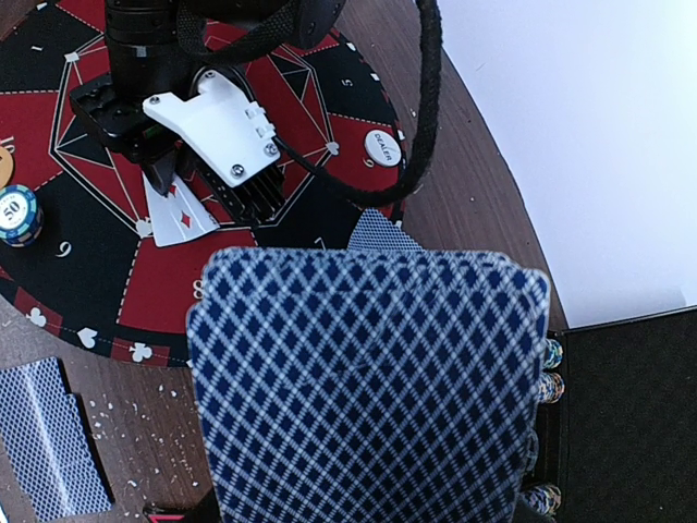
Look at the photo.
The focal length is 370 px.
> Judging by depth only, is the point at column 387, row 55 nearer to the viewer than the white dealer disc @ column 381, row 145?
no
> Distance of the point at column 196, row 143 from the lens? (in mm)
Looks like 170 millimetres.
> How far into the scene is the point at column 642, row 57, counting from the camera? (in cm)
Its depth is about 35 centimetres.
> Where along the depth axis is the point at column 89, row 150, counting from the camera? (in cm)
24 centimetres.
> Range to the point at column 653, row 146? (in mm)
Roughly 374 millimetres from the viewpoint.
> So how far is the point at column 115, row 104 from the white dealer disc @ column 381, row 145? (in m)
That's roughly 0.29 metres.
